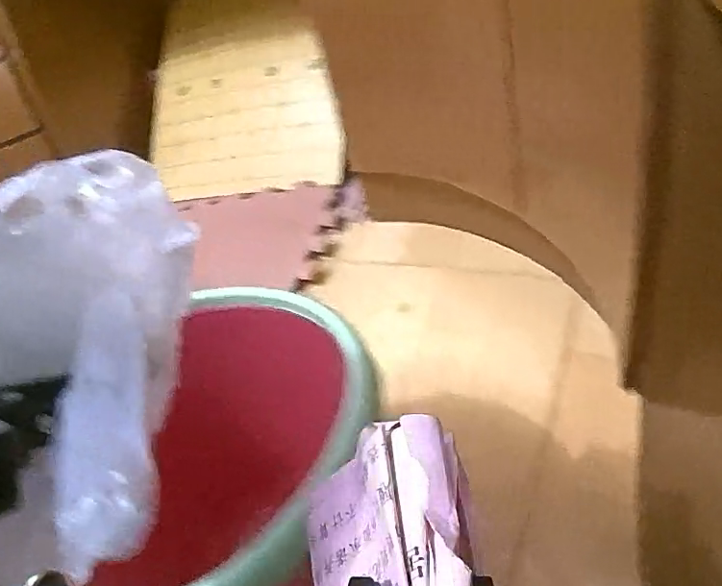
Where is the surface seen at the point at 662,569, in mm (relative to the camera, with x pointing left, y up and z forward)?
(-186, -162, 299)

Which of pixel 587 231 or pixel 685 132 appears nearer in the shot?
pixel 685 132

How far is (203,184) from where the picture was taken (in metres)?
1.078

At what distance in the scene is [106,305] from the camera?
16.6 centimetres

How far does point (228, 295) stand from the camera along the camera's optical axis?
0.406 metres

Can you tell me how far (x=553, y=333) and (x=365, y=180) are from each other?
0.352 metres

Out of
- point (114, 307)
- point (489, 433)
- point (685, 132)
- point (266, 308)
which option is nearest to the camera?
point (114, 307)

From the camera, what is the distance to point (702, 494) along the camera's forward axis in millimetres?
329

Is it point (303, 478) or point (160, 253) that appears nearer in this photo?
point (160, 253)

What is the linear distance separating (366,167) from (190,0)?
2.130 ft

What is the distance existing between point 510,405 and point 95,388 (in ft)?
1.566

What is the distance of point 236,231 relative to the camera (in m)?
0.931

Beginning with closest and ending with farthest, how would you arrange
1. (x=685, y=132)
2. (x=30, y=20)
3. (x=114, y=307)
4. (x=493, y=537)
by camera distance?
1. (x=114, y=307)
2. (x=685, y=132)
3. (x=493, y=537)
4. (x=30, y=20)

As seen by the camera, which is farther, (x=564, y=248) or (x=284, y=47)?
(x=284, y=47)

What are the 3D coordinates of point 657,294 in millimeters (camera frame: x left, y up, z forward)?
(-183, 6, 339)

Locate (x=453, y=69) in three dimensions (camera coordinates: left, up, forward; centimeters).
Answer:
(-8.8, 23.8, 58.4)

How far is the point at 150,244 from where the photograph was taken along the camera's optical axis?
0.173 m

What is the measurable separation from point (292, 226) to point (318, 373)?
1.740ft

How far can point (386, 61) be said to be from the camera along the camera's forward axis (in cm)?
64.9

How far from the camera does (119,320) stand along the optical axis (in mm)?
164

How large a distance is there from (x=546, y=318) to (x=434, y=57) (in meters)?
0.318

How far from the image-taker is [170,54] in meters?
1.109

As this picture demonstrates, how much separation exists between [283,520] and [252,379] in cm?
21.2
